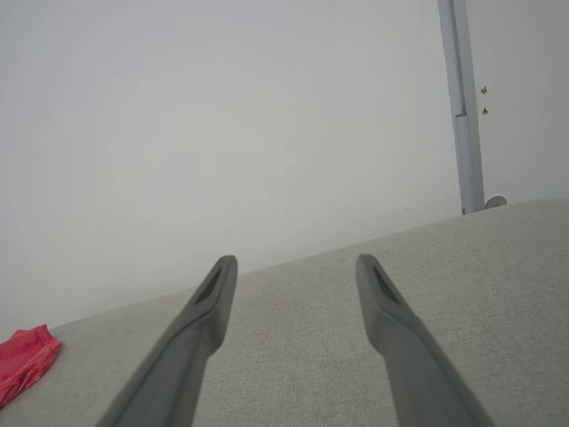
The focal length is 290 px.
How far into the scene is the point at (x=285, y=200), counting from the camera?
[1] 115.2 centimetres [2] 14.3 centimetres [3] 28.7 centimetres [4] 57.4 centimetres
[4]
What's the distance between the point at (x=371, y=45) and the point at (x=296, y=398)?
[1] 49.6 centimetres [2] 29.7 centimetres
[1]
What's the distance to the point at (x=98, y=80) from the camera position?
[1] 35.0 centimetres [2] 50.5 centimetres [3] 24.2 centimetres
[2]
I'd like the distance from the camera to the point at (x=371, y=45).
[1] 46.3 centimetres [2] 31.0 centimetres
[1]
